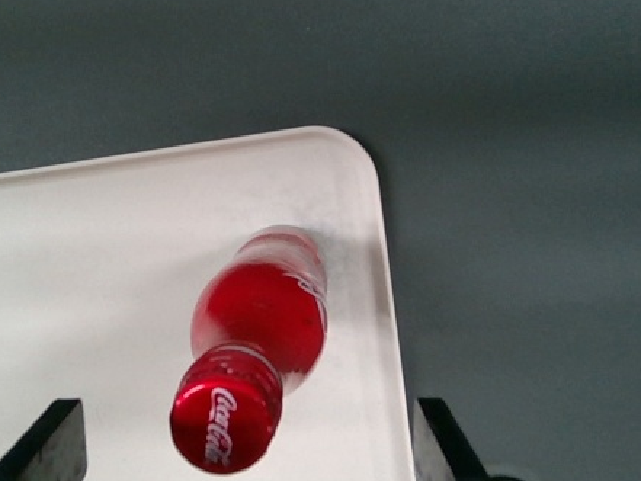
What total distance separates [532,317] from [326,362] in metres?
0.119

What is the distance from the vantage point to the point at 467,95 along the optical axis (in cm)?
30.8

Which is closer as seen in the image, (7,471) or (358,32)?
(7,471)

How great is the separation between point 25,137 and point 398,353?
247 mm

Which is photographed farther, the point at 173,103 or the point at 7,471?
the point at 173,103

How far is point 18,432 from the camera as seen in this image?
33.1 centimetres

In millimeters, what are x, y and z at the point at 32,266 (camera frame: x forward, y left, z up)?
(317, 169, -15)

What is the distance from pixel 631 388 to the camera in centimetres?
33.4

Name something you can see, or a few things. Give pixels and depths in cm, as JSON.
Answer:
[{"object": "tray", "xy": [26, 289], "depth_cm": 31.8}, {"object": "bottle", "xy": [259, 339], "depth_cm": 17.6}]

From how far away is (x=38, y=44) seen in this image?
0.299 m

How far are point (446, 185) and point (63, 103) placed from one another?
221 millimetres

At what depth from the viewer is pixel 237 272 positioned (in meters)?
0.205

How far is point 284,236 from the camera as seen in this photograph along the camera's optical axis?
0.970 ft

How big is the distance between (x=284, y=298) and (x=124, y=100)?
17.6 centimetres

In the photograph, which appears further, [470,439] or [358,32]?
[470,439]

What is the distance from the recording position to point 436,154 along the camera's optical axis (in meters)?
0.313

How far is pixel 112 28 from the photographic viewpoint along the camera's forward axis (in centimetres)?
29.9

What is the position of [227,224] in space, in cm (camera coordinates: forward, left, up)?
(31.5, 5.3, 0.9)
